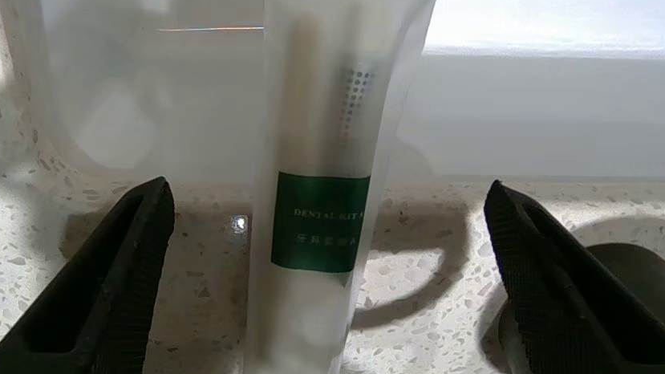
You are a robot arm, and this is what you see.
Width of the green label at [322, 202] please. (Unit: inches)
0.9 in.
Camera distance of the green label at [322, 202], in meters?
0.132 m.
